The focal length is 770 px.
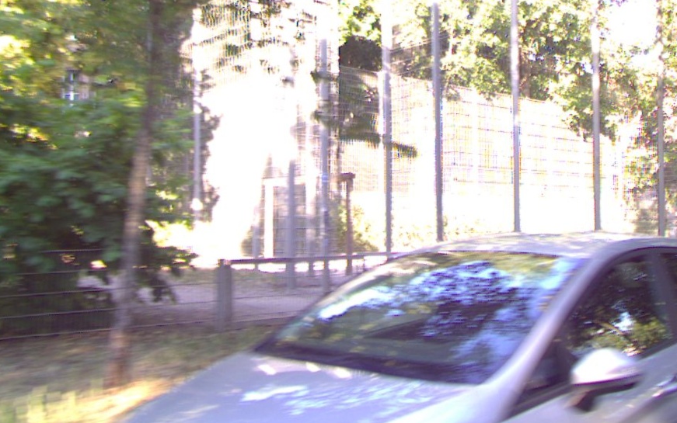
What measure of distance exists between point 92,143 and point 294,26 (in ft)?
12.6

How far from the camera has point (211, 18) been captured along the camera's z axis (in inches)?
201

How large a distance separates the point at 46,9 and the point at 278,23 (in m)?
3.08

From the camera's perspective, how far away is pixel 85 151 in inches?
312

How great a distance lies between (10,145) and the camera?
328 inches

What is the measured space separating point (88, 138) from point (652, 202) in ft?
39.2

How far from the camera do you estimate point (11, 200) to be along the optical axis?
7766 millimetres

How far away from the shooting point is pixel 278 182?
13.5 meters

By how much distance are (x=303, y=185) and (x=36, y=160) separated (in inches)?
207

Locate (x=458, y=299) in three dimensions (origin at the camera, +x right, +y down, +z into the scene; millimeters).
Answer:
(692, 483, 4364)

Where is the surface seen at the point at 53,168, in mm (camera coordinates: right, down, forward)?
(-2796, -405, 7769)

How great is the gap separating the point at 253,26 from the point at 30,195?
3.09m

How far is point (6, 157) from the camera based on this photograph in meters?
7.71

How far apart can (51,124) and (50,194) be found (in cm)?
154

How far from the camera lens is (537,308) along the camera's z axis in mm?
4895

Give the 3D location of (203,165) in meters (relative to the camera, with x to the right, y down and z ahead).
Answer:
(-3.88, -1.28, 22.59)

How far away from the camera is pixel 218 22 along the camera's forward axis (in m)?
5.20

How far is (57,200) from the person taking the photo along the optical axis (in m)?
7.88
